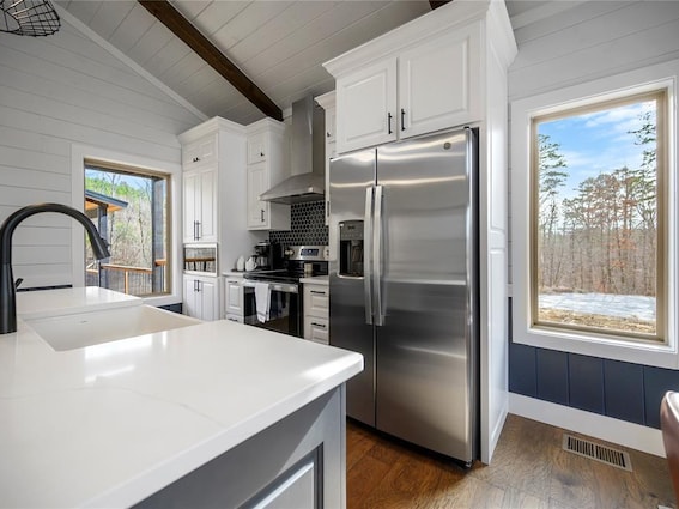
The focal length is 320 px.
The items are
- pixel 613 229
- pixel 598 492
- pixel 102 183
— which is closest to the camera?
pixel 598 492

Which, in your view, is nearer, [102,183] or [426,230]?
[426,230]

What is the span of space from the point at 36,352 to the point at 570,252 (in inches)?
109

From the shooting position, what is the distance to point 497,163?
203 centimetres

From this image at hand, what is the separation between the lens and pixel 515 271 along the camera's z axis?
7.61ft

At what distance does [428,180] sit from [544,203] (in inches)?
42.4

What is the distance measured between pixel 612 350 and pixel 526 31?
216cm

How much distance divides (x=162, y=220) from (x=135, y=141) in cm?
91

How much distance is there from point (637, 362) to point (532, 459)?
2.78 feet

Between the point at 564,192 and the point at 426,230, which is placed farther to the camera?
the point at 564,192

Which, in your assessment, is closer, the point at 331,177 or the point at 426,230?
the point at 426,230

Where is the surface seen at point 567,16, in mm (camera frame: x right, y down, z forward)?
(1461, -1534, 2111)

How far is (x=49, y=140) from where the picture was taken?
2.96 meters

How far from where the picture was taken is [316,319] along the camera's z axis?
2696mm

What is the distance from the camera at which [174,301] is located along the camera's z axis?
3.85 metres

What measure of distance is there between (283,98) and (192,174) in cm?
139

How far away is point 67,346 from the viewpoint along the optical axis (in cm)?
132

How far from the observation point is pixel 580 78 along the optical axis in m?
2.08

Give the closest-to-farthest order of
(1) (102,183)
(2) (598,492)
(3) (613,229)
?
(2) (598,492), (3) (613,229), (1) (102,183)

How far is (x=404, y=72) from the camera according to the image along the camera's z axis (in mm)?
2009

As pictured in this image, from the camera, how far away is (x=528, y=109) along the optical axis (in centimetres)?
225

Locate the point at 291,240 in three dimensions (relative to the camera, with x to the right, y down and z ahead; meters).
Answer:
(-0.57, -0.17, 3.78)

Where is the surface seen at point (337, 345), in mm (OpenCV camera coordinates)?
(-20, 638, 2262)
